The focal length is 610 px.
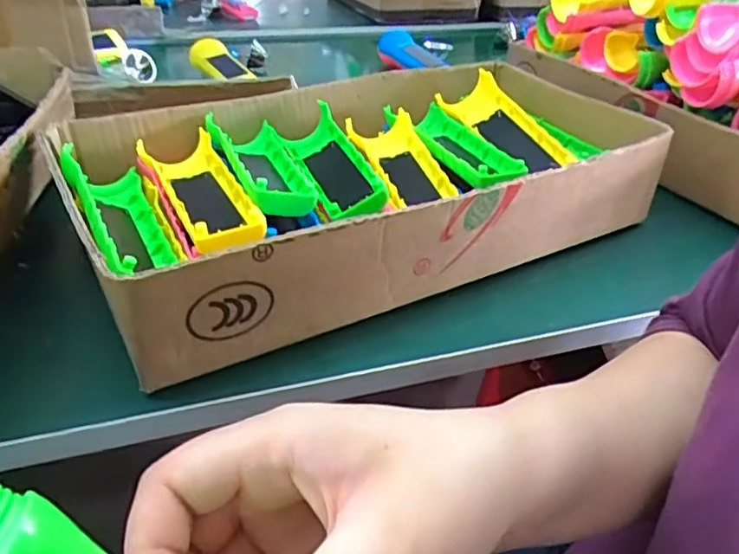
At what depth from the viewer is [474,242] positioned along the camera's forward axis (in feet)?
1.295

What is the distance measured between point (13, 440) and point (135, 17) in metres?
0.871

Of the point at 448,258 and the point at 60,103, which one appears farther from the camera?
the point at 60,103

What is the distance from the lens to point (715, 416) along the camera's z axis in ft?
0.707

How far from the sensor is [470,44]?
1164 mm

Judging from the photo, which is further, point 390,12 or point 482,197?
point 390,12

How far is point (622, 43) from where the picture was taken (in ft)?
2.076

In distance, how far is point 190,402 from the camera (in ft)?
1.063

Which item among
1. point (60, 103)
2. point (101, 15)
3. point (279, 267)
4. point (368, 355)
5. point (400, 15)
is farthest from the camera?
point (400, 15)

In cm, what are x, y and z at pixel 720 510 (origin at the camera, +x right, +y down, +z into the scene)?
(11.7, 7.8, 20.3)

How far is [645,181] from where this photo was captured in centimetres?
47.1

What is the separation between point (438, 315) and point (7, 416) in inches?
9.85

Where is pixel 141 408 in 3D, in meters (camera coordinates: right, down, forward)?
(-0.120, 0.069, 0.319)

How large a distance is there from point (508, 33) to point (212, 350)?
94.3 centimetres

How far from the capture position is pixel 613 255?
0.471m

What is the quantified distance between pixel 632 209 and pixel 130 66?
0.669 meters

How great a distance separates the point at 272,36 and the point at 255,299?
0.860 metres

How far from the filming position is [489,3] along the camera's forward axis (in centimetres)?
119.0

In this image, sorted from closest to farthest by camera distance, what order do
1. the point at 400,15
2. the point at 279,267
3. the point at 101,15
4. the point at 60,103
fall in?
the point at 279,267 < the point at 60,103 < the point at 101,15 < the point at 400,15

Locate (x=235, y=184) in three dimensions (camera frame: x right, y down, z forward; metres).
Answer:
(-0.086, -0.059, 0.390)

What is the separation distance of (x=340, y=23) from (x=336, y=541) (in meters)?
1.083

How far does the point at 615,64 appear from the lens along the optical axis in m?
0.624

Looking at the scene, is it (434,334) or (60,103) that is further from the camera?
(60,103)
